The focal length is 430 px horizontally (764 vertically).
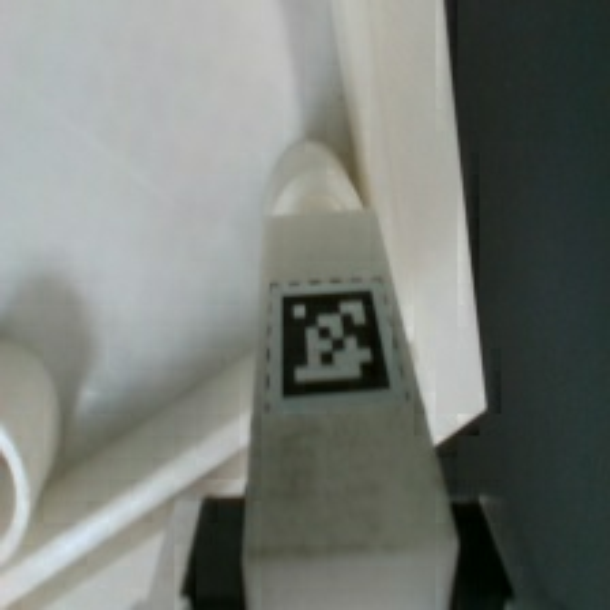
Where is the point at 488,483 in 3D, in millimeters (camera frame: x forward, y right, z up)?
(191, 79, -46)

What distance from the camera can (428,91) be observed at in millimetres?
124

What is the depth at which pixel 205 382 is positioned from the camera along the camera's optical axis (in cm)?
16.4

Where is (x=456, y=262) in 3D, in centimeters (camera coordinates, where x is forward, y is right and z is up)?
(13.7, 4.6, 0.7)

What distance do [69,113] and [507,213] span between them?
0.157 metres

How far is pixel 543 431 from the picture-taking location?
7.44 inches

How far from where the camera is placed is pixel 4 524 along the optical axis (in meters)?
0.140

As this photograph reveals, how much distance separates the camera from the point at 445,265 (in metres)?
0.136

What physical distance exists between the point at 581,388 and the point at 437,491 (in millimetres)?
158

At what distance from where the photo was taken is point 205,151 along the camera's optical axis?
0.482 ft

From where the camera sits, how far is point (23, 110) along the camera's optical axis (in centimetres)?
13.8

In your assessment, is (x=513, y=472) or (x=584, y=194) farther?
(x=513, y=472)

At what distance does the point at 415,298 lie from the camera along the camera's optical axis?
0.138m

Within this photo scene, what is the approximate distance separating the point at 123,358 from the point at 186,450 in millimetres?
36

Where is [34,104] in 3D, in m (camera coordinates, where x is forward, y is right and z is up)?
(0.138, -0.088, 0.035)

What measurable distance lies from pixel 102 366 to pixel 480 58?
150 millimetres

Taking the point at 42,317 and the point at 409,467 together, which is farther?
the point at 42,317

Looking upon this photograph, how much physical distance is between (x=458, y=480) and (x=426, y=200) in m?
0.090

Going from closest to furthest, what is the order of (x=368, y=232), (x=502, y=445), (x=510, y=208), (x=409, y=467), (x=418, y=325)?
(x=409, y=467) → (x=368, y=232) → (x=418, y=325) → (x=510, y=208) → (x=502, y=445)

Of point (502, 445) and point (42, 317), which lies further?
point (502, 445)

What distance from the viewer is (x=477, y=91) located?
15.5 centimetres

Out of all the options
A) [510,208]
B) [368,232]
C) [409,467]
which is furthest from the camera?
[510,208]

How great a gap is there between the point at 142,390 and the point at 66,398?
0.027 metres
